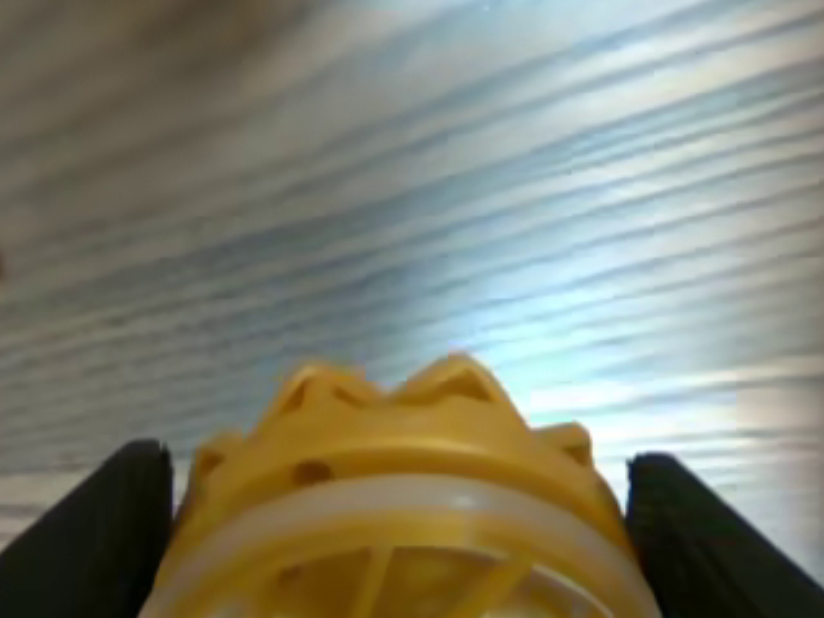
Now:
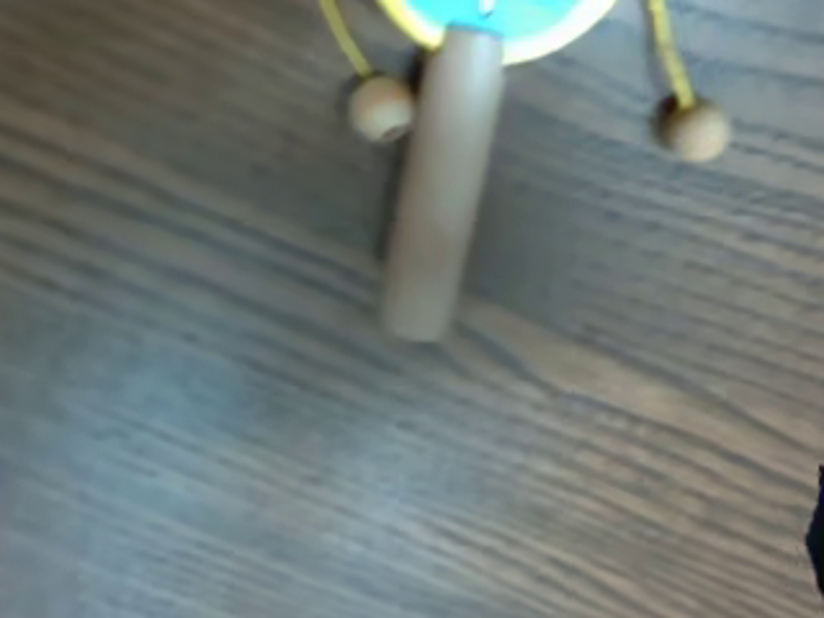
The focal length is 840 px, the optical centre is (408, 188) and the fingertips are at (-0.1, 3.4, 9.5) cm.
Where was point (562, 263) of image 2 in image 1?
out of view
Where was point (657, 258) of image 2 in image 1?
[60, 380]
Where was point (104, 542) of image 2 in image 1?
out of view
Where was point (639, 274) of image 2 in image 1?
[58, 398]
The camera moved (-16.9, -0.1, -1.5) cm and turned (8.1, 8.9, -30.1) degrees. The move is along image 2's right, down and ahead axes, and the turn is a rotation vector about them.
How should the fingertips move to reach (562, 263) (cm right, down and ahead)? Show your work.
Same point in image 1: out of view, so can't triangulate
Depth ≈ 17.5 cm
Right of the camera = (x - centre x) · depth / focal length = (562 - 408) · 17.5 / 840 = 3.2 cm
Down from the camera = (y - centre y) · depth / focal length = (263 - 188) · 17.5 / 840 = 1.6 cm
Offset = (right, down, depth) - fingertips = (3.2, 1.6, 17.5) - (-0.1, 3.4, 9.5) = (3.3, -1.8, 8.0) cm
Between the fingers? no
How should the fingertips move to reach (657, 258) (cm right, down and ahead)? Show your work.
Same point in image 1: (60, 380)
Lens distortion: small
Corrected for the turn = (60, 380) rotated by (-8.1, -8.9, 30.1) degrees = (-202, 263)
Parallax in x = -202 - 657 = -859 px
Pixels from centre = -202 - 408 = -610 px
Depth = (focal length · move right - pixels from centre · move ahead) / parallax = (840 · (-16.9) - (-610) · (-1.5)) / (-859) = (-14196 - 915) / (-859) = -15111 / (-859) = 17.6 cm
Right of the camera = (x - centre x) · depth / focal length = (657 - 408) · 17.6 / 840 = 5.2 cm
Down from the camera = (y - centre y) · depth / focal length = (258 - 188) · 17.6 / 840 = 1.5 cm
Offset = (right, down, depth) - fingertips = (5.2, 1.5, 17.6) - (-0.1, 3.4, 9.5) = (5.3, -1.9, 8.1) cm
Between the fingers? no
